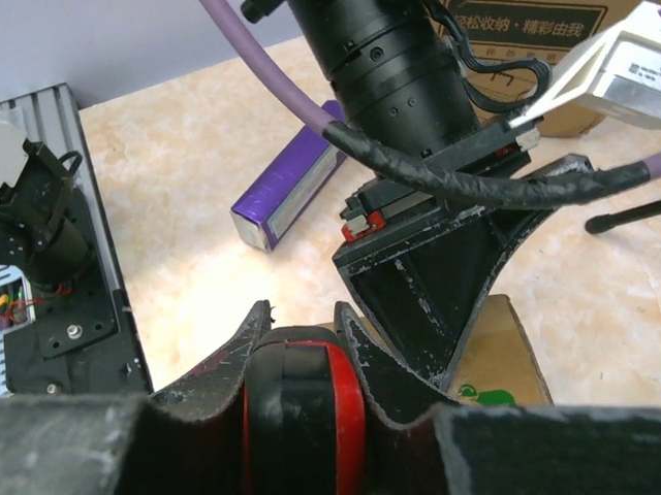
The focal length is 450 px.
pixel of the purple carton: (290, 190)
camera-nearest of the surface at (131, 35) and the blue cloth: No blue cloth visible
